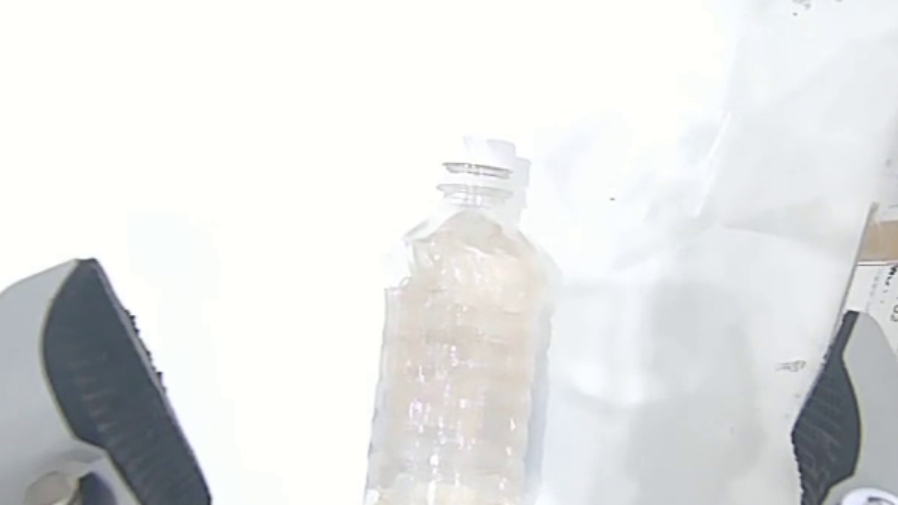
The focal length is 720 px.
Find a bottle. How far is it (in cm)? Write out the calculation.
Pixel: (466, 307)
Edges: (379, 355), (535, 375)
Apparent size = √((535 − 379)² + (375 − 355)²) = 157 px
True size ≈ 5.6 cm
Depth = focal length × true size / apparent size = 720 × 5.6 / 157 = 25.7 cm
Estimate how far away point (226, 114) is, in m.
0.330
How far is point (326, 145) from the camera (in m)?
0.328
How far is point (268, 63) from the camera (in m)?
0.327
